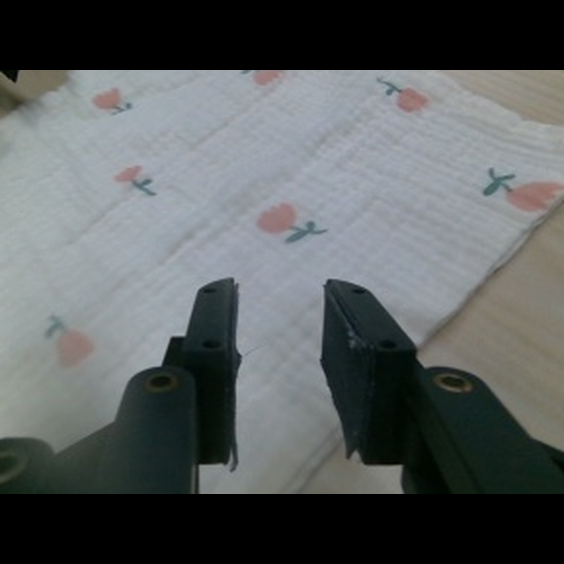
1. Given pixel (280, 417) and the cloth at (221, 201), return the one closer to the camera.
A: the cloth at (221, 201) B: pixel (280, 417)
B
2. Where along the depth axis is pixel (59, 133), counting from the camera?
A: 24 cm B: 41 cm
A
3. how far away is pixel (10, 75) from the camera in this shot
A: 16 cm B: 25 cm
B
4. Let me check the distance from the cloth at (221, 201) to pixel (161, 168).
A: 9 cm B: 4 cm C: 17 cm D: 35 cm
B
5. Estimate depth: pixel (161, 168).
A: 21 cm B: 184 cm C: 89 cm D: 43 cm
A
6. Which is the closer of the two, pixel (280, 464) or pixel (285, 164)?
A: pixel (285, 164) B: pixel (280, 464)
B
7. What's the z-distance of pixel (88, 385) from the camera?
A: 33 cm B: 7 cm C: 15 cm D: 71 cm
C
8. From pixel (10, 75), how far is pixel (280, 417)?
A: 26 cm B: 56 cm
A
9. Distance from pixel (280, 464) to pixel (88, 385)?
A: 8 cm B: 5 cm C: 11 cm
A
